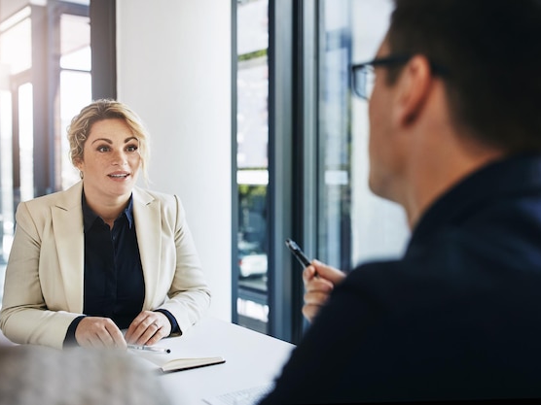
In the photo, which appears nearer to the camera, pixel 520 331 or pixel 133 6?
pixel 520 331

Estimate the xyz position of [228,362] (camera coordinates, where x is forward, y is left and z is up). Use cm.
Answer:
(157, 11, -42)

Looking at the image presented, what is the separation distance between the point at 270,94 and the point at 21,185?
4.19 ft

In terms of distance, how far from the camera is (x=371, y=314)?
0.53m

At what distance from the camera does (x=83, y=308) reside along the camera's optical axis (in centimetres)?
194

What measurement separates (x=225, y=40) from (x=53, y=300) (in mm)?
1540

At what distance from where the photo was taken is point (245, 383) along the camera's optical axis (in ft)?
4.69

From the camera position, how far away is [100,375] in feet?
1.18

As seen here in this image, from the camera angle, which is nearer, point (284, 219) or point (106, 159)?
point (106, 159)

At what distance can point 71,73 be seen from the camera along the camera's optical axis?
2.53 m

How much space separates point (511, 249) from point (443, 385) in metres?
0.14

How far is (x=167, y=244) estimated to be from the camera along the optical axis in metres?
2.11

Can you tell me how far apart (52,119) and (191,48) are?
74 cm

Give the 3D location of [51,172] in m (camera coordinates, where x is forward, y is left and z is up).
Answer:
(2.40, 0.88, 0.12)

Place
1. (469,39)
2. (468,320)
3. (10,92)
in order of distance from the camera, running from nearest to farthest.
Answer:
(468,320) < (469,39) < (10,92)

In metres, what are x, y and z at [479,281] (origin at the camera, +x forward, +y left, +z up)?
(0.55, -0.19, -0.07)

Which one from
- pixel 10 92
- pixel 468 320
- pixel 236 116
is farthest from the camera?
pixel 236 116

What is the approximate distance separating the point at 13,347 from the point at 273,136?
2.68m

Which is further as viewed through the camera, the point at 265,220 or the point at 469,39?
the point at 265,220

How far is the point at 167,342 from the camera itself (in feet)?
5.89

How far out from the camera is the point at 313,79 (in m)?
3.06

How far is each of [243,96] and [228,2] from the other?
0.50m

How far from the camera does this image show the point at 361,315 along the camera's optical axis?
53 cm
